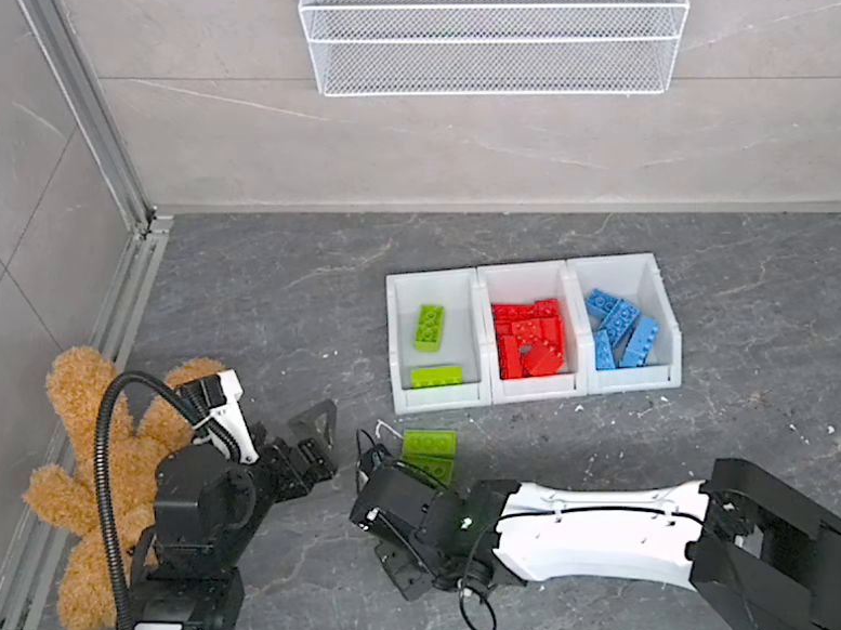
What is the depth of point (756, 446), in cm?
98.2
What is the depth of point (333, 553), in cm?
89.5
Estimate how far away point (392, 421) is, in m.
0.996
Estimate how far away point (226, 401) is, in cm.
74.5
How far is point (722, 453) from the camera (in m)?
0.975
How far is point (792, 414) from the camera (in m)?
1.007
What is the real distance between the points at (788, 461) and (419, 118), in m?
0.677
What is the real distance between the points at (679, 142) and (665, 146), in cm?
2.4
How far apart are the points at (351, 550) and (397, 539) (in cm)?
24.3
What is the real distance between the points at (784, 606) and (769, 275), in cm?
73.4
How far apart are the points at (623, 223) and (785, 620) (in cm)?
79.4
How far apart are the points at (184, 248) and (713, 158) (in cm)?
81.0
